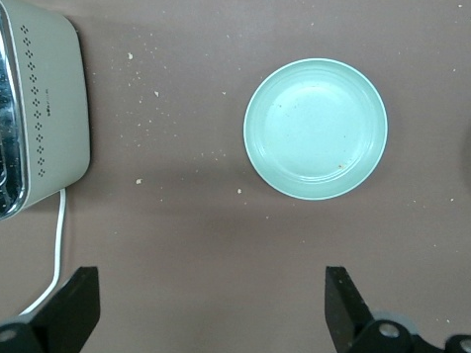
To be in line with the mint-green plate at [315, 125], the fingertips should slide 11.9 centimeters to the right.
The planar move that aligns the end effector with the toaster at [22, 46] is 21.8 centimeters to the left and 12.8 centimeters up.
Counting only the direction the gripper points, the toaster is ahead of the jaw tips by 24.9 centimeters.
